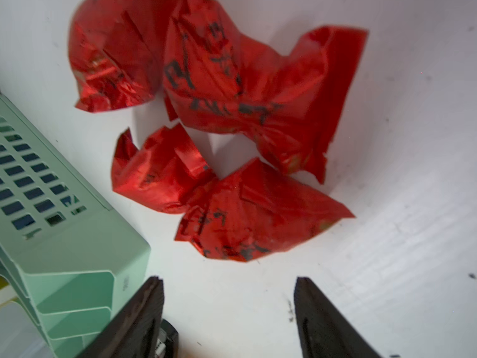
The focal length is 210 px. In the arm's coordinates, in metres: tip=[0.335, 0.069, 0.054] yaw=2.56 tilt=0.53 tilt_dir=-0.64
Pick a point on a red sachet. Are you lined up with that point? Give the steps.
Red sachet: at (163, 175)
Where the gripper would land: (265, 221)
Offset right in the picture ≈ -0.050 m
Offset up in the picture ≈ 0.033 m
Picture right, in the arm's axes = (cos(yaw), sin(yaw)) = (cos(2.56), sin(2.56)) = (-0.836, 0.549)
Picture up, in the arm's axes = (-sin(yaw), cos(yaw)) = (-0.549, -0.836)
Move = offset right * picture right + offset up * picture up = -0.050 * (-0.836, 0.549) + 0.033 * (-0.549, -0.836) = (0.024, -0.055) m
Goal = tip + move = (0.335, 0.069) + (0.024, -0.055) = (0.359, 0.014) m
Length of the move = sqrt(0.024^2 + (-0.055)^2) = 0.060 m
Lined up (within 0.02 m)? 0.060 >= 0.02, so no
